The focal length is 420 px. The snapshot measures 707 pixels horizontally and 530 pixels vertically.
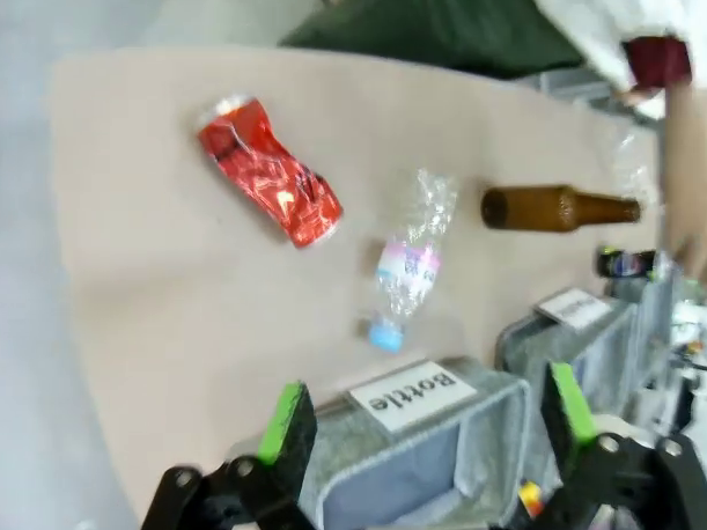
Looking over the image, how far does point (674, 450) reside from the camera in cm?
7.4

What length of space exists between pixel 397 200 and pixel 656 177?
3.007 feet

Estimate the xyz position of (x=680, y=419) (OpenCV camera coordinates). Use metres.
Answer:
(1.815, 0.843, 1.695)

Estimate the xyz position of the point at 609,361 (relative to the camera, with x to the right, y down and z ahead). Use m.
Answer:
(0.460, 0.171, 0.643)

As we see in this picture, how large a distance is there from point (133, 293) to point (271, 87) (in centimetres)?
20.7

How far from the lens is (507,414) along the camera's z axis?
463 mm

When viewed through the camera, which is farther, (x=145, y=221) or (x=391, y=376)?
(x=391, y=376)

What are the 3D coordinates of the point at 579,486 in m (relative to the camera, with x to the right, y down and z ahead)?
(0.050, 0.048, 0.073)

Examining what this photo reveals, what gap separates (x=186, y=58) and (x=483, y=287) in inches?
16.25

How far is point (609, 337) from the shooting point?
2.099ft

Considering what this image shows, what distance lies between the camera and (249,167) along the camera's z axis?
296 millimetres

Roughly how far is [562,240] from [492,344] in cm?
22.2

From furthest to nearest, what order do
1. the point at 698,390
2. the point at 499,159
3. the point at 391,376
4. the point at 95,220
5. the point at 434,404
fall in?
the point at 698,390 > the point at 499,159 > the point at 391,376 > the point at 434,404 > the point at 95,220

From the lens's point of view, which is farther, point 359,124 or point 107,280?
point 359,124

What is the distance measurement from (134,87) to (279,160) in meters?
0.134

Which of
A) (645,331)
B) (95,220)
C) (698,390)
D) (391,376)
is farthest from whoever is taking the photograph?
(698,390)

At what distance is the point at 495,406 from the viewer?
0.478 m

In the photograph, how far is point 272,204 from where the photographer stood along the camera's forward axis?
0.311m

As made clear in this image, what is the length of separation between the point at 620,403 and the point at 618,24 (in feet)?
2.074

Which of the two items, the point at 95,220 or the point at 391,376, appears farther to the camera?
the point at 391,376

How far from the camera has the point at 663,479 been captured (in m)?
0.070

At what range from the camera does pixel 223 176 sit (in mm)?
325

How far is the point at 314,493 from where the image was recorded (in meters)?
0.289
